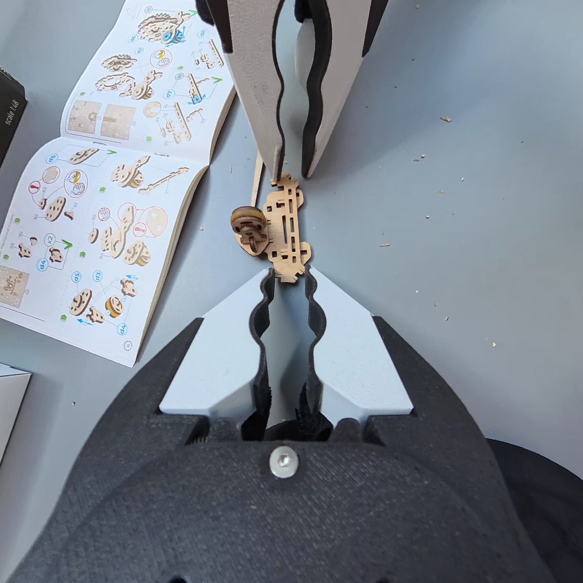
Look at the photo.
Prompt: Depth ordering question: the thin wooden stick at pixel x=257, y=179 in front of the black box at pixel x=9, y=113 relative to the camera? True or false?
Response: True

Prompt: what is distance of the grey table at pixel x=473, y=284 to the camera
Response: 14.5 cm.

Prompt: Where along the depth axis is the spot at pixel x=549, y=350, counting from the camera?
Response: The depth is 13.3 cm.

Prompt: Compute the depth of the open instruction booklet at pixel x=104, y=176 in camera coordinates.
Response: 18.2 cm from the camera.

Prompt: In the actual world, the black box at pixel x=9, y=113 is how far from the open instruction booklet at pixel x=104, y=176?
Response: Best guess: 13.0 cm.

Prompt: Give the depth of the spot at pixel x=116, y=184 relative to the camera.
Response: Maybe 17.9 cm.

